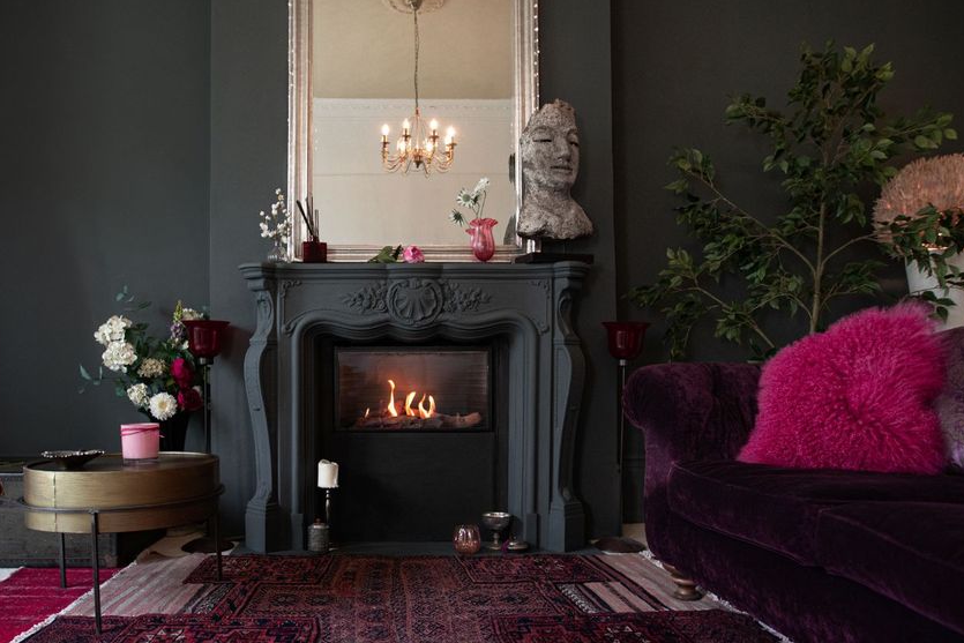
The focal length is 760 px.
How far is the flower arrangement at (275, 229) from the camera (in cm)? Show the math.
Opposite edges: (277, 189), (273, 260)
Physical size ≈ 31.8 cm
Size in the image = √((277 − 273)² + (260 − 189)²) = 71 px
Depth = focal length × physical size / size in the image = 760 × 31.8 / 71 = 340.4 cm
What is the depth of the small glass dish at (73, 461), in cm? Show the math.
Opposite edges: (41, 454), (104, 453)
Physical size ≈ 18.6 cm
Size in the image = √((104 − 41)² + (454 − 453)²) = 63 px
Depth = focal length × physical size / size in the image = 760 × 18.6 / 63 = 224.4 cm
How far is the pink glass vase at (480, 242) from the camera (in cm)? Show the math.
Opposite edges: (482, 217), (481, 262)
Physical size ≈ 19.6 cm
Size in the image = √((482 − 481)² + (262 − 217)²) = 45 px
Depth = focal length × physical size / size in the image = 760 × 19.6 / 45 = 331.0 cm
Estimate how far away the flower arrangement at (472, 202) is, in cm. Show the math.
Opposite edges: (489, 179), (455, 225)
Physical size ≈ 25.9 cm
Size in the image = √((489 − 455)² + (225 − 179)²) = 57 px
Depth = focal length × physical size / size in the image = 760 × 25.9 / 57 = 345.3 cm
